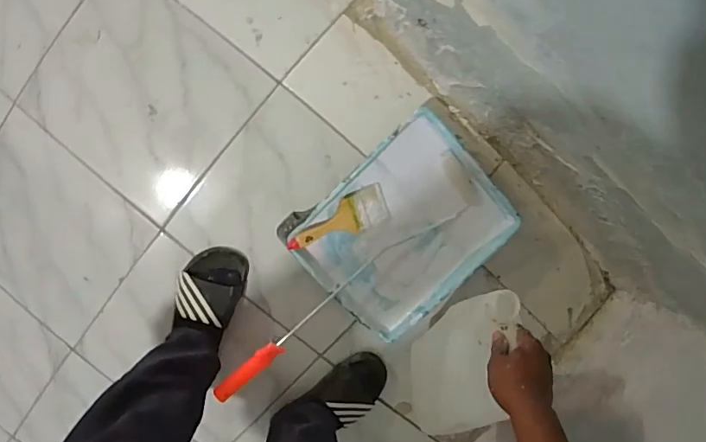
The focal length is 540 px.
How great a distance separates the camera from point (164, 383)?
2.589 feet

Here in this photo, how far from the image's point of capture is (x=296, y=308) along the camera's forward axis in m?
1.00

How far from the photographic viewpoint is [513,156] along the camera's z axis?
0.97m

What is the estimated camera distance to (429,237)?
963 mm

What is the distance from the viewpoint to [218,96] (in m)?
0.91

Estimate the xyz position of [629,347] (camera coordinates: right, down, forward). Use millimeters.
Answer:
(570, 248, 965)

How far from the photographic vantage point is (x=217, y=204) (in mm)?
954

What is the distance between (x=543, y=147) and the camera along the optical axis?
2.953 feet

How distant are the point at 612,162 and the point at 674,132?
248 mm

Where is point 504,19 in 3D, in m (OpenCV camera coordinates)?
(0.183, -0.237, 0.584)

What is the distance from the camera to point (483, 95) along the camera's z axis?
91.1 centimetres

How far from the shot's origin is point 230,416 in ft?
3.47

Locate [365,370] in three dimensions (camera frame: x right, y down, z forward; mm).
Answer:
(29, 299, 1050)

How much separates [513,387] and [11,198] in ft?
3.18
